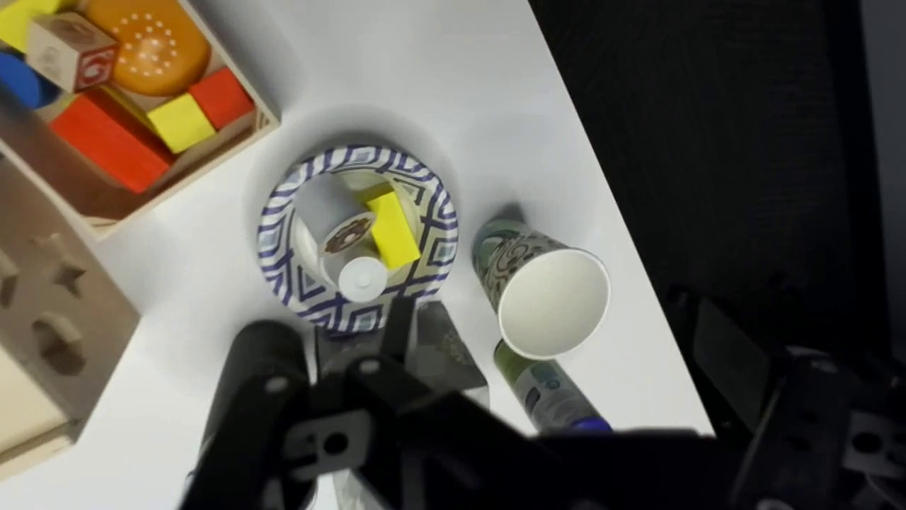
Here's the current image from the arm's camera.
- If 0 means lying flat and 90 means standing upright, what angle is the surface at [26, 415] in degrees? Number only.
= 4
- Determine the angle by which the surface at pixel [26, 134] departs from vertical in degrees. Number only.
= 6
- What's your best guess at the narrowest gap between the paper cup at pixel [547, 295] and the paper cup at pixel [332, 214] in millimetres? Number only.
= 91
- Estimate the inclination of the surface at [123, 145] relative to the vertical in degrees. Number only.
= 88
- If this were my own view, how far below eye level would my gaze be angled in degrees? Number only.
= 63
